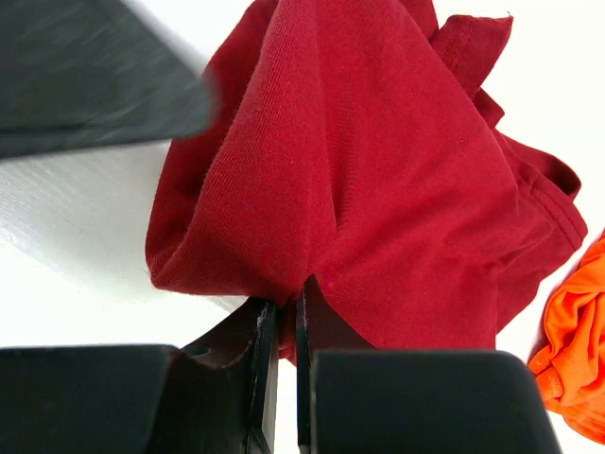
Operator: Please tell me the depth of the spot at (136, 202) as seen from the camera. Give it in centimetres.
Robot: About 16.4 cm
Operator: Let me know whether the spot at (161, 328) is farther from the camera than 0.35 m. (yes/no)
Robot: No
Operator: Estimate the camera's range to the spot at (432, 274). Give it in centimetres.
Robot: About 20.1 cm
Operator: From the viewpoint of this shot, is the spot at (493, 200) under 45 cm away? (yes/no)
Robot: Yes
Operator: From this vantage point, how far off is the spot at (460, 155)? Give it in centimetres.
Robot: About 19.0 cm
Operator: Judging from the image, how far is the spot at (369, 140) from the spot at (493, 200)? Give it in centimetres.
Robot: About 9.8 cm
